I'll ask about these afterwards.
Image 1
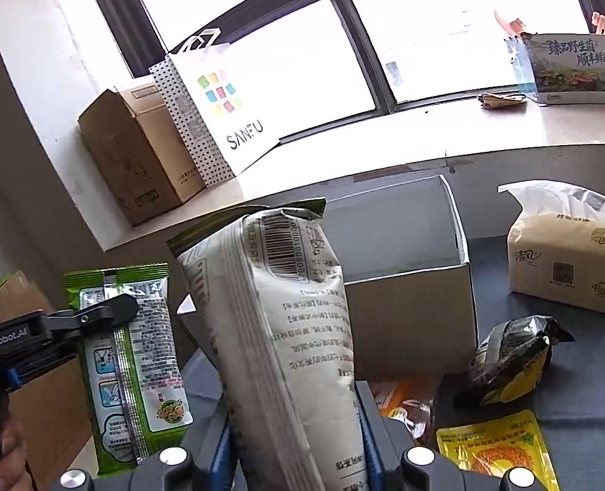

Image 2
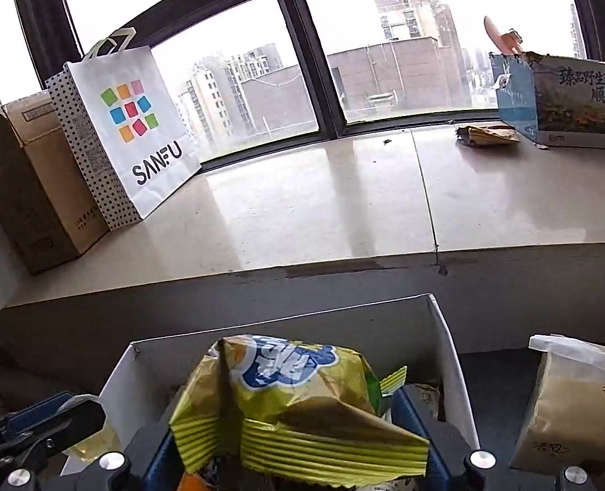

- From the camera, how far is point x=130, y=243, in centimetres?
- 57.0cm
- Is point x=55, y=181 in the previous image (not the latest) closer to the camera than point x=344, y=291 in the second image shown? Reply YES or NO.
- NO
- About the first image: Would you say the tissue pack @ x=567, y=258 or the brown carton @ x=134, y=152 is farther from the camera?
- the brown carton
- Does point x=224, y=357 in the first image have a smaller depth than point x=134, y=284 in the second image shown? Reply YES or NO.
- YES
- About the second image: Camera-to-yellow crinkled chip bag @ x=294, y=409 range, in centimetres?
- 9.0cm
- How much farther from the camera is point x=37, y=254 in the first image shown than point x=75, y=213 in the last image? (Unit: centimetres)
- 48.5cm
